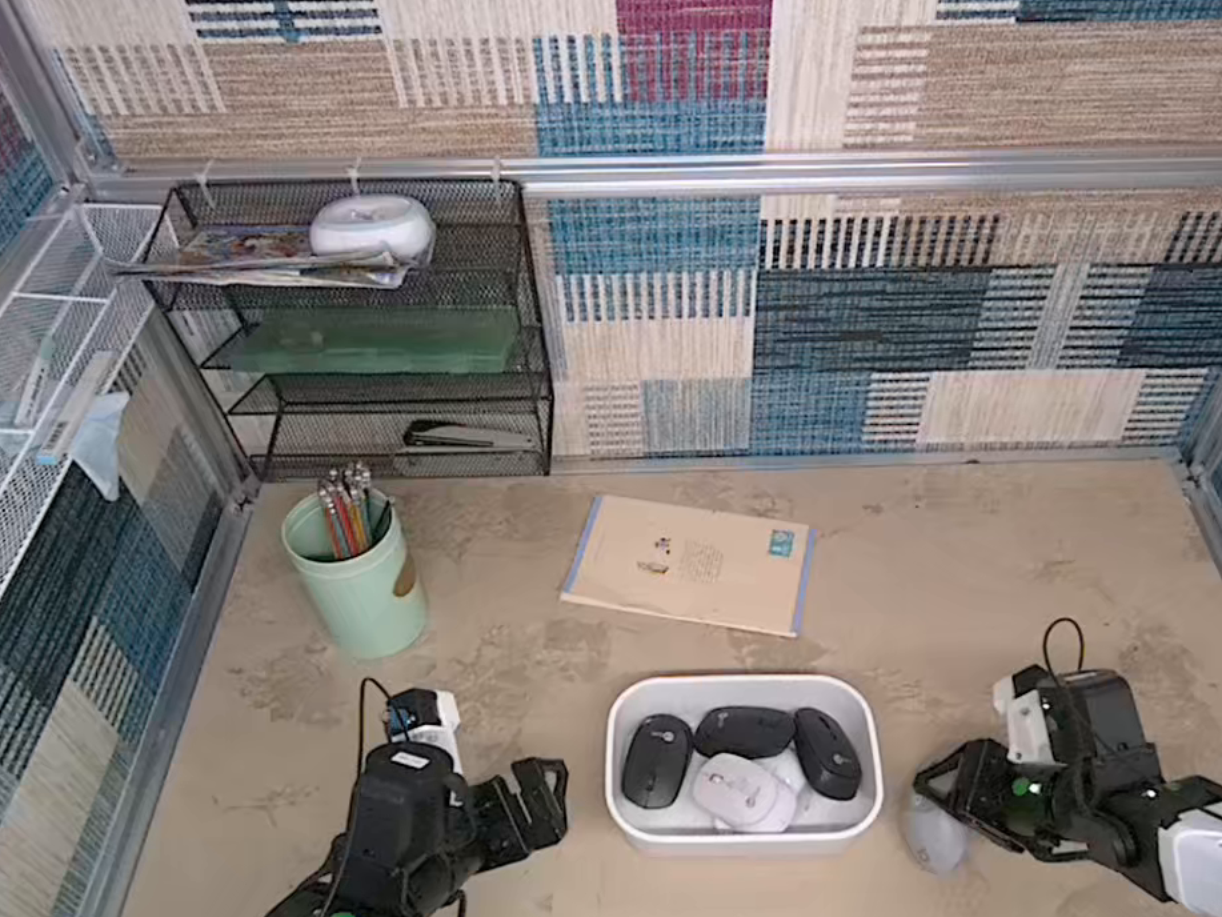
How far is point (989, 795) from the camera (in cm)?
80.6
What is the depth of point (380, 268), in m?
0.816
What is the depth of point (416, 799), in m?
0.641
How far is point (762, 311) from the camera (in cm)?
111.2
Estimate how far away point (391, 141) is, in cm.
94.3
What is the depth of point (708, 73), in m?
0.897
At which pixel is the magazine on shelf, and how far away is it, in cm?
(263, 255), 93.4 cm
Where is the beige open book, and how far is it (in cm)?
(636, 556), 112.9 cm
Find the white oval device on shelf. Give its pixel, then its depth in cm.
(401, 227), 89.4 cm
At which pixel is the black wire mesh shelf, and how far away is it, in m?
(435, 375), 0.950 m
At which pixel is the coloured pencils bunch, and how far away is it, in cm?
(353, 515), 97.5 cm
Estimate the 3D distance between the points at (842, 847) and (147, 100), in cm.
91.2
